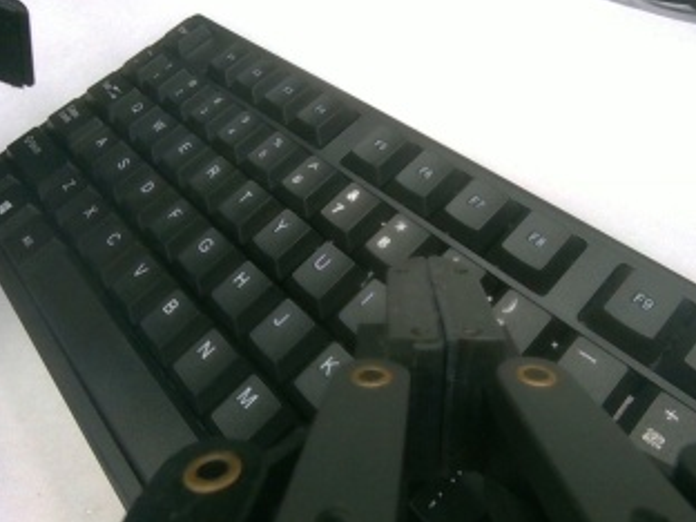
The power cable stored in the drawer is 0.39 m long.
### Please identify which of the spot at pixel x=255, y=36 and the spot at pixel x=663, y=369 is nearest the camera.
The spot at pixel x=663, y=369

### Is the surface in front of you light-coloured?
Yes, the surface is white or very light.

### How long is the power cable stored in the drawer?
0.39 m

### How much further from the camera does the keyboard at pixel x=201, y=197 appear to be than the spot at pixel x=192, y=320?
25 millimeters

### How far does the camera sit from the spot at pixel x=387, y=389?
65 millimeters

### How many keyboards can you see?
There is one keyboard.

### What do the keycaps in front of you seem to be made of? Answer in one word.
Plastic

